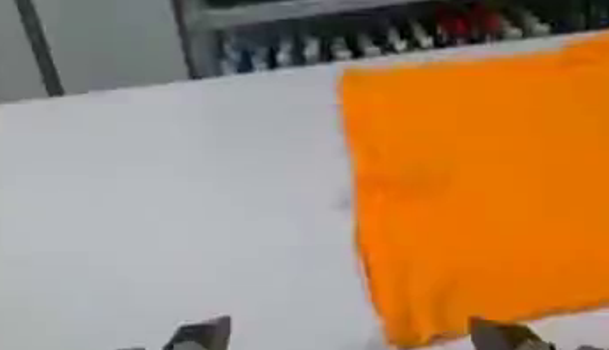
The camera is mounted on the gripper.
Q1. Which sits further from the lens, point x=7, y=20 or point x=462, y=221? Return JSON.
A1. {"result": "point x=7, y=20"}

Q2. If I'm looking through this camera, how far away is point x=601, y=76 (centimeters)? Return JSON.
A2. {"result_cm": 61.2}

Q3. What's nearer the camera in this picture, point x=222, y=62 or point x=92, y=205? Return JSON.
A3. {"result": "point x=92, y=205"}

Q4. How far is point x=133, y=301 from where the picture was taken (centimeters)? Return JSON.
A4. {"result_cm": 39.0}

